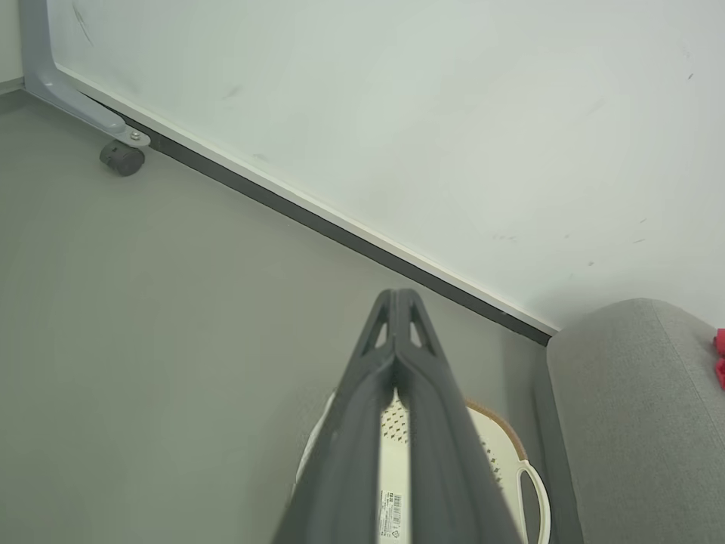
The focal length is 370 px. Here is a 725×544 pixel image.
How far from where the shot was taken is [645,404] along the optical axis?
1.574 ft

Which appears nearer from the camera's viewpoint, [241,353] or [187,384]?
[187,384]

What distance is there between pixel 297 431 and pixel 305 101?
1.713 ft

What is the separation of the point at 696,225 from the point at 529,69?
445mm

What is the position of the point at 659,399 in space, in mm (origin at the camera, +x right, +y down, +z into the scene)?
(428, 183, 469)

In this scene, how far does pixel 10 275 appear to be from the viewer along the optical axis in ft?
1.565

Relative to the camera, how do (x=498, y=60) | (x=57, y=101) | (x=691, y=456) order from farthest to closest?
(x=57, y=101) → (x=498, y=60) → (x=691, y=456)

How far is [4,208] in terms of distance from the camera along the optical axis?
528mm

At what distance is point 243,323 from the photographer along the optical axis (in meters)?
0.581

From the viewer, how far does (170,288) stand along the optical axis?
565 mm

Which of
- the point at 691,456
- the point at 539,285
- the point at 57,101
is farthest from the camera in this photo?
the point at 539,285

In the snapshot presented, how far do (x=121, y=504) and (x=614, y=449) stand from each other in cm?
63.6

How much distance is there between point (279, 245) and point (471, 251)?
0.387 meters

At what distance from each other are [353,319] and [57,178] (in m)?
0.526

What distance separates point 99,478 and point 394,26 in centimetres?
68.4

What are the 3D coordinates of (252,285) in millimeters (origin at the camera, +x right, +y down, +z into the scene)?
(-184, 23, 633)

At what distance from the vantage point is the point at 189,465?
1.415 ft

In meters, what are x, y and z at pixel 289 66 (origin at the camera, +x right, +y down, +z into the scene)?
(-0.114, -0.326, 0.593)

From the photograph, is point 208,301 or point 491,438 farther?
point 208,301

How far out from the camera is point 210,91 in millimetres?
640

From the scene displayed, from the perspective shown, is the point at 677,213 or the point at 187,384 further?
the point at 677,213

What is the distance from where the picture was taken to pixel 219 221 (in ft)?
2.253

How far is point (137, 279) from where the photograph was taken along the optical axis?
1.807 feet
